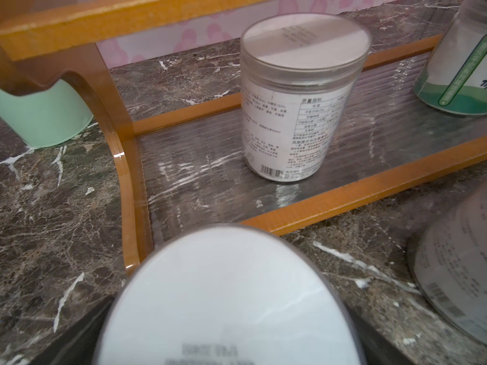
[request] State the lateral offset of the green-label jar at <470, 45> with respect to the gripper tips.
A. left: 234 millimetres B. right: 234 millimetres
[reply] B.
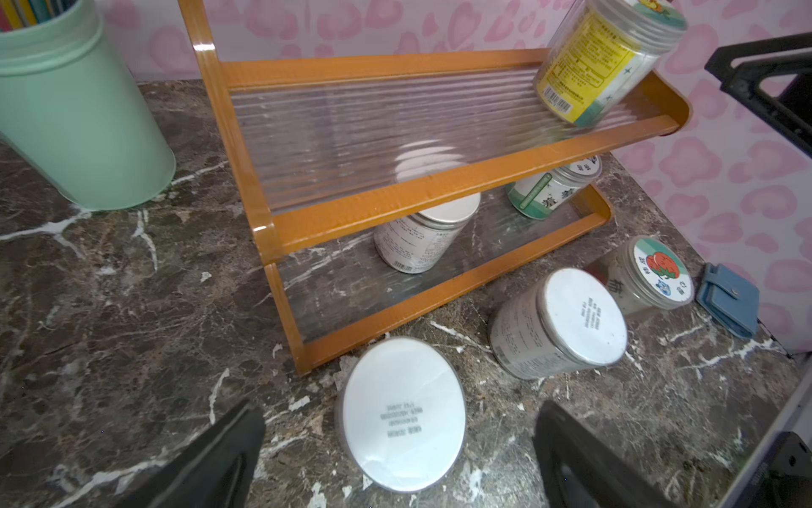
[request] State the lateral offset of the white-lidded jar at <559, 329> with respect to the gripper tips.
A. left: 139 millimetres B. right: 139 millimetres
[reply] B.
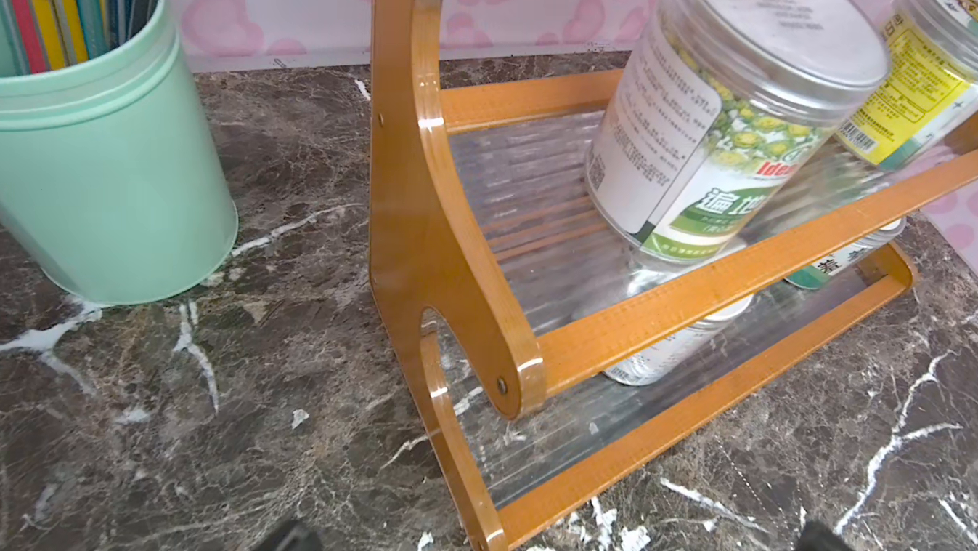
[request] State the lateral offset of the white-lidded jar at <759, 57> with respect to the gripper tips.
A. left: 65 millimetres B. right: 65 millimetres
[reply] B.
